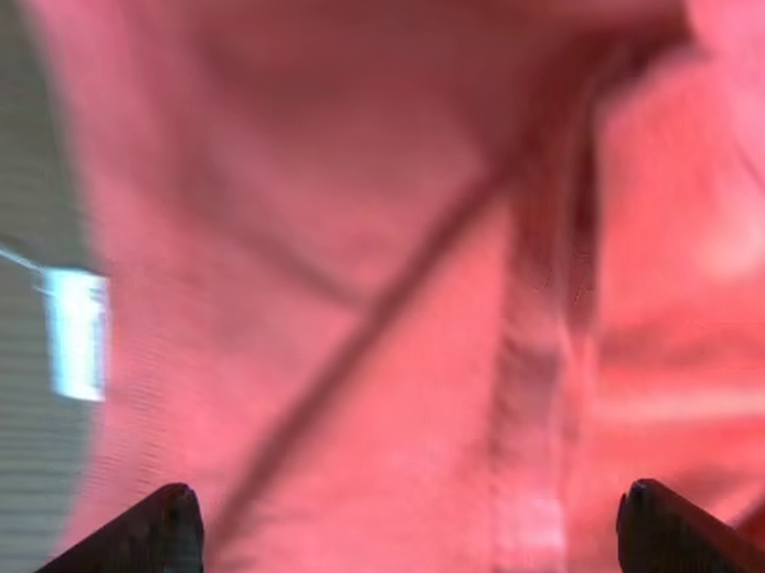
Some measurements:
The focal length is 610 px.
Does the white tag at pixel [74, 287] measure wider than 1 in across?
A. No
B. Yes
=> A
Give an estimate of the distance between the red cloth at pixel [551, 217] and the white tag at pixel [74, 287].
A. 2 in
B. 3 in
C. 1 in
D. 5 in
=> D
